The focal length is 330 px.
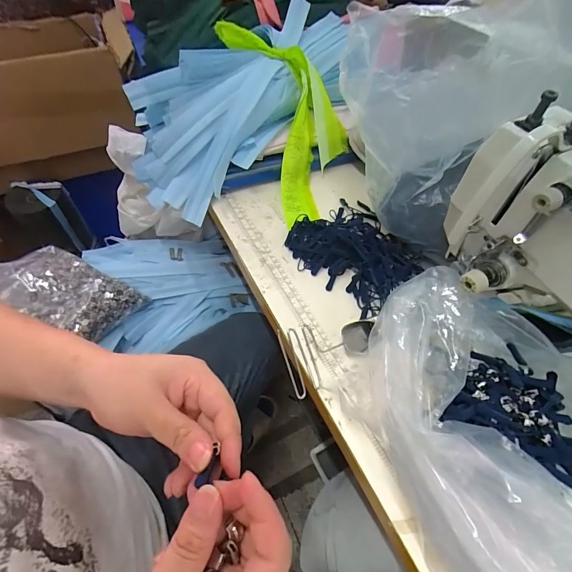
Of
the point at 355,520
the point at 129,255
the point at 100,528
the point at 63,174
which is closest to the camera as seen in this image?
the point at 100,528

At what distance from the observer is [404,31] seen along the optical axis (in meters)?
0.388

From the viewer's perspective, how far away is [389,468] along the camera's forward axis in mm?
316

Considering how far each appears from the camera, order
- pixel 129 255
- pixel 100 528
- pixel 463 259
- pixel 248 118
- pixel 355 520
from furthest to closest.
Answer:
pixel 129 255
pixel 248 118
pixel 355 520
pixel 463 259
pixel 100 528

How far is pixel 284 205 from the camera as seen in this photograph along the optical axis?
0.511 meters

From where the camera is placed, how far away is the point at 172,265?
68.8 centimetres

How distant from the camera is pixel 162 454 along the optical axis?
44.6 cm

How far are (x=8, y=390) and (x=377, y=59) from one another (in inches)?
21.62

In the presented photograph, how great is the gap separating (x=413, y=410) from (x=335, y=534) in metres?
0.295

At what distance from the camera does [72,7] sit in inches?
39.59

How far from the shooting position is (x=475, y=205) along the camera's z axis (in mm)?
247

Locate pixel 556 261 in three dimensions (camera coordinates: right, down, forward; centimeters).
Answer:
(20.3, -1.9, 24.5)

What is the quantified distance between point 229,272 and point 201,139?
293mm

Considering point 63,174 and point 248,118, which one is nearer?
point 248,118

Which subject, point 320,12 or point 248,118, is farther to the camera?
point 320,12

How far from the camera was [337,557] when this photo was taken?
429 millimetres

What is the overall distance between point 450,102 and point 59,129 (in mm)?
869

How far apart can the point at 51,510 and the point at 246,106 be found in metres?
0.524

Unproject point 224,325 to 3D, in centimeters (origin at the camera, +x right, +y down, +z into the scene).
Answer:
(-11.9, 7.7, 63.5)

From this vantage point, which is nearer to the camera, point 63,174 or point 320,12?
point 320,12

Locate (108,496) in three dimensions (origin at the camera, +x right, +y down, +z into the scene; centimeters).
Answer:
(-16.5, 19.5, 30.3)

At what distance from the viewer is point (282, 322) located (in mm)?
403

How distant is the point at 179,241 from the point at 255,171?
11.38 inches
